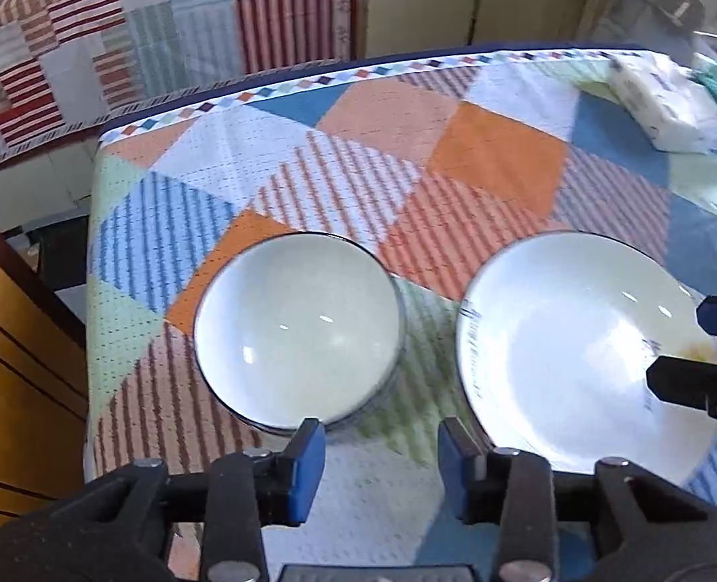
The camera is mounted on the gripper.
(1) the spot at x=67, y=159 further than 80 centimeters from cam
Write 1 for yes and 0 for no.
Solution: 1
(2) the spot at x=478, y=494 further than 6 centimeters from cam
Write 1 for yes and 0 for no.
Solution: 1
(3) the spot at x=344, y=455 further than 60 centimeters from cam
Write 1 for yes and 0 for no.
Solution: 0
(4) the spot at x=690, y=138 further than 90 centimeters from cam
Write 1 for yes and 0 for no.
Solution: 0
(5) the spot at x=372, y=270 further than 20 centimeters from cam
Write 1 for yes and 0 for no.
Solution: 1
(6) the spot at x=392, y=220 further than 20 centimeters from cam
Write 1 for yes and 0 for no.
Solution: 1
